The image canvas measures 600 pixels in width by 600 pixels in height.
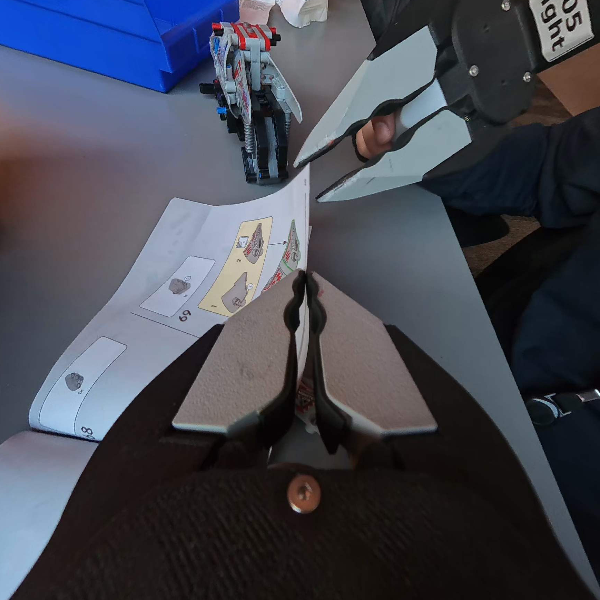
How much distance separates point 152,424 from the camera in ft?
0.217

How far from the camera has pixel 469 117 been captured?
169 millimetres

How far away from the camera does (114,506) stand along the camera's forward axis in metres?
0.052

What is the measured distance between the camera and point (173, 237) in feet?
0.759

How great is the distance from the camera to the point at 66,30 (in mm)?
297

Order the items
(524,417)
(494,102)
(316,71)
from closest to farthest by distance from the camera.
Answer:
(494,102) → (524,417) → (316,71)

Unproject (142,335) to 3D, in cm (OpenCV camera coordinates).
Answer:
(-9.7, 2.2, 17.4)

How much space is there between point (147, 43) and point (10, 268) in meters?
0.257

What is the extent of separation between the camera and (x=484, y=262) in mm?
1337

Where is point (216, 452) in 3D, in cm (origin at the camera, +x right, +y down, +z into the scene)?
(-1.8, 3.3, 6.1)

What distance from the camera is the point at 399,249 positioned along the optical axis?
258 mm

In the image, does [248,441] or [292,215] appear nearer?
[248,441]

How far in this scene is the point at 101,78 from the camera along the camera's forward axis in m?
0.330

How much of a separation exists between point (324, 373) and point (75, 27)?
1.441 ft

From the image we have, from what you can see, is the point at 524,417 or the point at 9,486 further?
the point at 524,417

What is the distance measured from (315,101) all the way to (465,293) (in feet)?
1.039

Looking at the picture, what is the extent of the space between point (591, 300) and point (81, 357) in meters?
0.396

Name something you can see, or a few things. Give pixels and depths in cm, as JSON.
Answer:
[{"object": "open instruction booklet", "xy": [190, 291], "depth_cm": 20.2}, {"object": "blue bin", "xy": [101, 22], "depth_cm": 28.0}, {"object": "grey table", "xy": [65, 165], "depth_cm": 25.6}]
